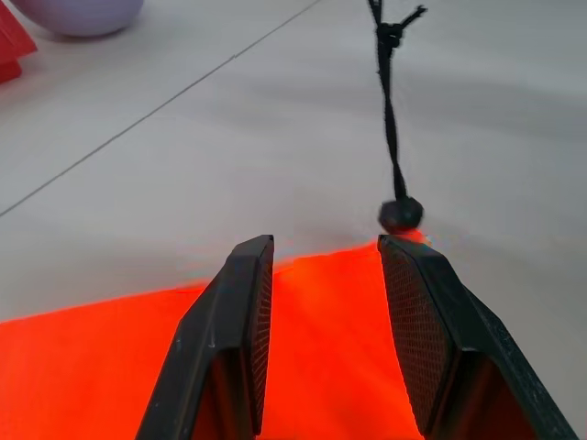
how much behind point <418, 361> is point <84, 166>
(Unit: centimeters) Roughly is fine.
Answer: 17
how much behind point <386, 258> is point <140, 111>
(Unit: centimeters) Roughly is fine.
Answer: 19
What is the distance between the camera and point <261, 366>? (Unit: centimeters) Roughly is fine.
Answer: 8
